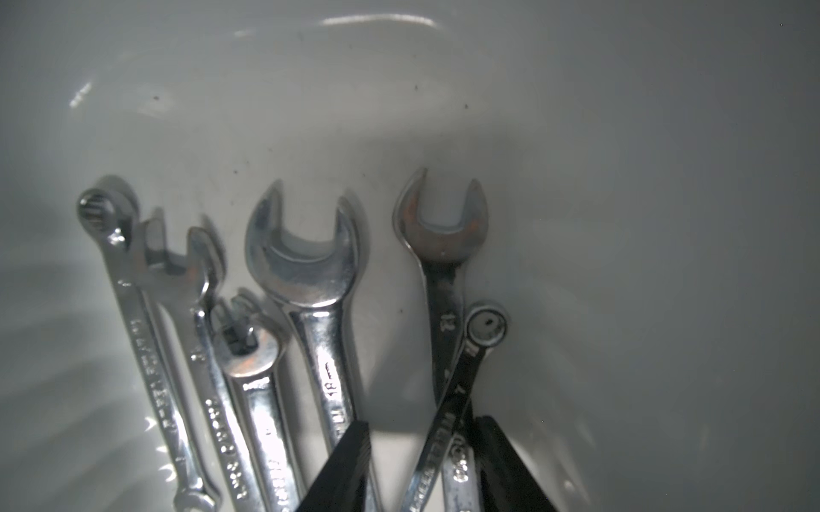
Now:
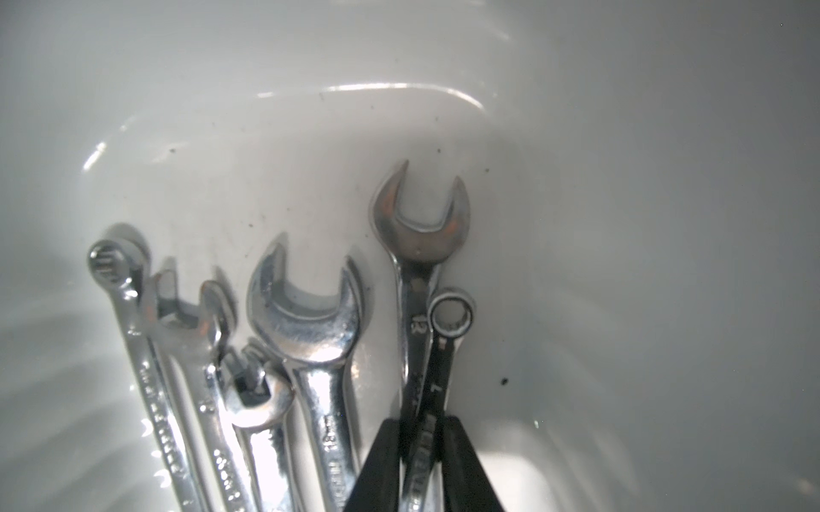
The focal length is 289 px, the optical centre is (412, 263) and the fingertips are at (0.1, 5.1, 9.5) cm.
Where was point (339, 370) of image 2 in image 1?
[338, 314]
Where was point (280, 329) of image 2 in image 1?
[277, 272]
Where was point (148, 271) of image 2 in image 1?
[137, 221]
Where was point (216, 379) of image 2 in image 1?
[206, 328]
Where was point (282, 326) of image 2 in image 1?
[279, 268]
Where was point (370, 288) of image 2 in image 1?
[365, 232]
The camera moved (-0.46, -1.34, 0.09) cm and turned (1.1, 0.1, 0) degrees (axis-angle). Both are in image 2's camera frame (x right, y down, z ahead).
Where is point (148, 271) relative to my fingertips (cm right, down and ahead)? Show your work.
In image 1: (137, 221)
Lens distortion: small
Corrected for the turn = (137, 221) rotated by (-1.1, -0.1, 0) degrees = (137, 227)
Parallax in y = 227 - 271 = -44 px
Pixels from centre = 227 - 263 = -36 px
Depth = (focal length * move down - pixels from centre * move ahead) / parallax = (289 * (-1.34) - (-36) * 0.09) / (-44) = (-387.26 - (-3.24)) / (-44) = -384.02 / (-44) = 8.7 cm
Right of the camera = (x - centre x) * depth / focal length = (148 - 412) * 8.7 / 289 = -7.9 cm
Down from the camera = (y - centre y) * depth / focal length = (271 - 263) * 8.7 / 289 = 0.2 cm
Offset = (right, down, depth) - fingertips = (-7.9, 0.2, 8.7) - (0.1, 5.1, 9.5) = (-8.0, -4.9, -0.8) cm
Would closing now pinch that exact spot? no
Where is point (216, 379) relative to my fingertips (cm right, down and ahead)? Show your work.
In image 1: (206, 328)
Lens distortion: small
Corrected for the turn = (206, 328) rotated by (-1.1, -0.1, 0) degrees = (204, 334)
Parallax in y = 334 - 379 = -45 px
Pixels from centre = 334 - 263 = 71 px
Depth = (focal length * move down - pixels from centre * move ahead) / parallax = (289 * (-1.34) - 71 * 0.09) / (-45) = (-387.26 - 6.39) / (-45) = -393.65 / (-45) = 8.7 cm
Right of the camera ≈ -6.0 cm
Down from the camera ≈ 3.3 cm
Offset = (right, down, depth) - fingertips = (-6.0, 3.3, 8.7) - (0.1, 5.1, 9.5) = (-6.1, -1.8, -0.8) cm
Would closing now pinch that exact spot? no
